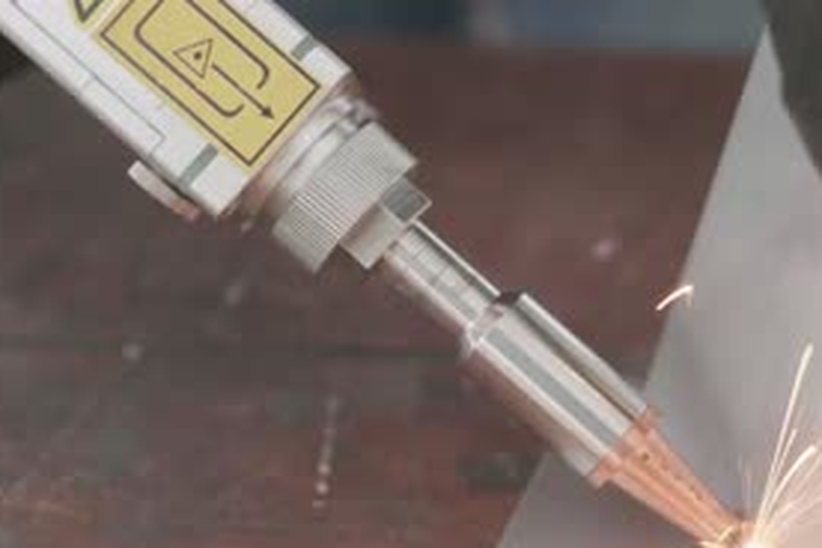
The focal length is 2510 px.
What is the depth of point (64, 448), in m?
0.532
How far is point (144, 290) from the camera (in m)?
0.587
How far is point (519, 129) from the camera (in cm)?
66.1
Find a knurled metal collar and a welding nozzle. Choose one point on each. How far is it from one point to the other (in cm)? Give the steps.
Knurled metal collar: pixel (341, 195), depth ≈ 45.4 cm
Welding nozzle: pixel (483, 317), depth ≈ 46.6 cm
Difference across the image ≈ 3.3 cm
Depth difference = 46.6 − 45.4 = 1.2 cm
Distance = √(difference across the image² + depth difference²) = √(3.3² + 1.2²) = 3.5 cm
